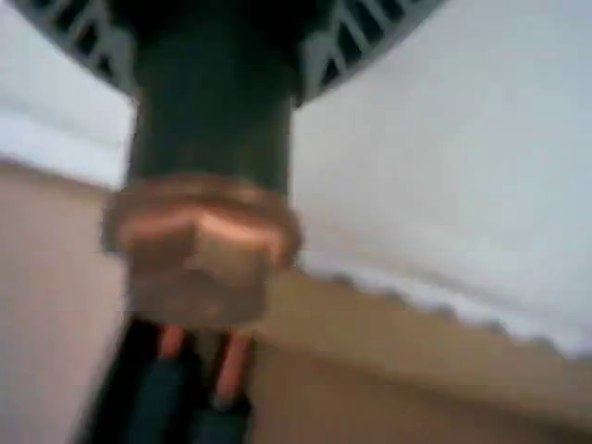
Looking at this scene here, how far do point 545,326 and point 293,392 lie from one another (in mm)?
145

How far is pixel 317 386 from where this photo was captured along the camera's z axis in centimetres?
22.4

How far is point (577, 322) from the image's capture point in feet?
0.78

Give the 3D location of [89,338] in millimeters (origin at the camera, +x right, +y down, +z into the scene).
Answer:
(-123, 66, 238)

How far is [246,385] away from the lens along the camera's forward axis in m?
0.23

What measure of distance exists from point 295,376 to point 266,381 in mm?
16

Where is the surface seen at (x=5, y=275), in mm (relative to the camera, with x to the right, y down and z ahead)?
(-178, 31, 247)

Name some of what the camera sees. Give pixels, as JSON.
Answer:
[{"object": "held sleeve", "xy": [211, 129]}]

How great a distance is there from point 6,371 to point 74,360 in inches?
1.51

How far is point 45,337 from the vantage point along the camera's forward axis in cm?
23.8

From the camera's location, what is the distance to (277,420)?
0.22m

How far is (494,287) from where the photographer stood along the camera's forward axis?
24.4cm

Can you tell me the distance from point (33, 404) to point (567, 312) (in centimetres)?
30.1

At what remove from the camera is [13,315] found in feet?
0.79

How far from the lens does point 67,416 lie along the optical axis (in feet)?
0.74
